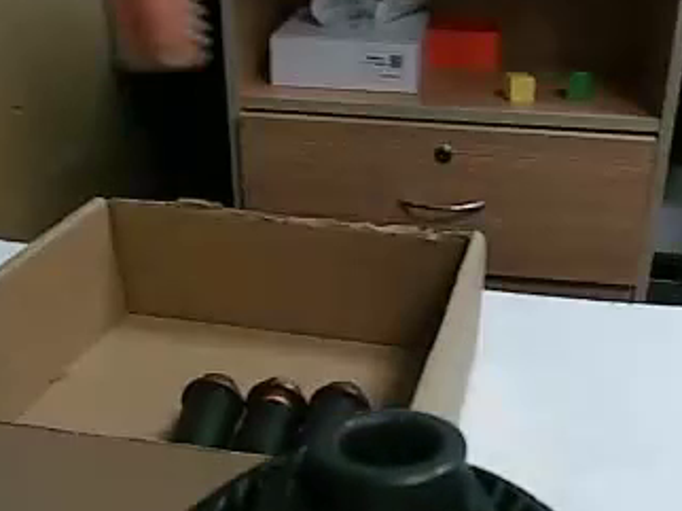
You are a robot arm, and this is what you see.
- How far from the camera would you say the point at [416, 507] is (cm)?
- approx. 11.5 centimetres
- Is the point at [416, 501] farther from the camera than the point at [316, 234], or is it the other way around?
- the point at [316, 234]
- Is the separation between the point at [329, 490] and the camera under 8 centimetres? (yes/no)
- no
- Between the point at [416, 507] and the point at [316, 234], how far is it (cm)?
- approx. 27.7 centimetres
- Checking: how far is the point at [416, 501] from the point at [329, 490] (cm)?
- approx. 1.1 centimetres
